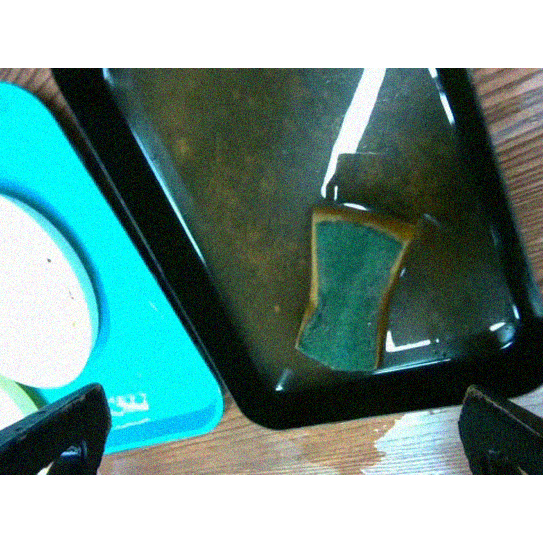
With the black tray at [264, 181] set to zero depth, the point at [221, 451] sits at 11.4 centimetres.
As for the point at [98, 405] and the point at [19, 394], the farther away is the point at [19, 394].
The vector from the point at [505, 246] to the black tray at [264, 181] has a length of 13.8 centimetres.
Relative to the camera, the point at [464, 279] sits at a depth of 20.5 centimetres.
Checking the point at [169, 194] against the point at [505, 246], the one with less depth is the point at [505, 246].
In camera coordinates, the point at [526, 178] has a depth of 17.9 centimetres.
